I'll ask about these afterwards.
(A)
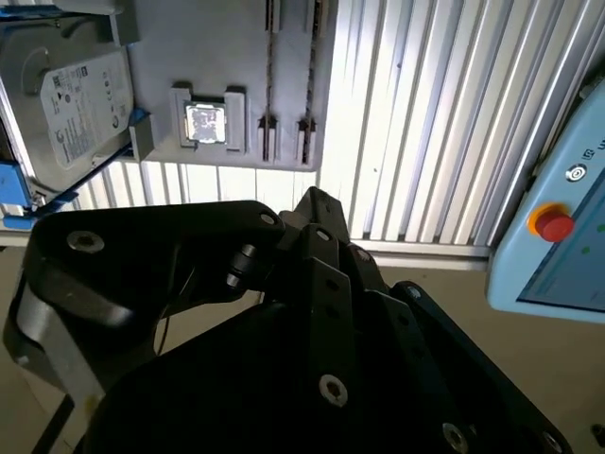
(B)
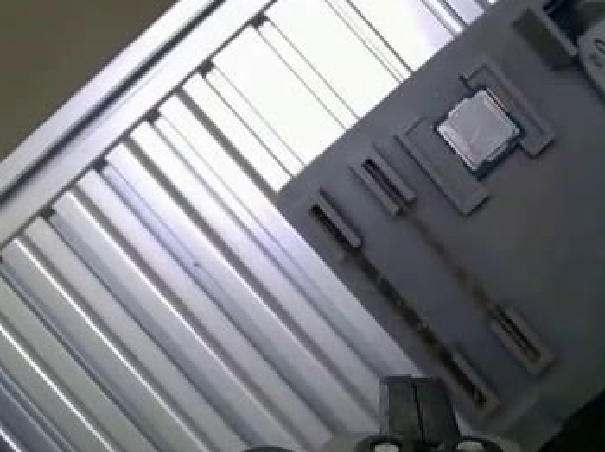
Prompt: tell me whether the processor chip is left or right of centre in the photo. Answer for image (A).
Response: Left

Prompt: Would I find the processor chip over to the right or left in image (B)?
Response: Right

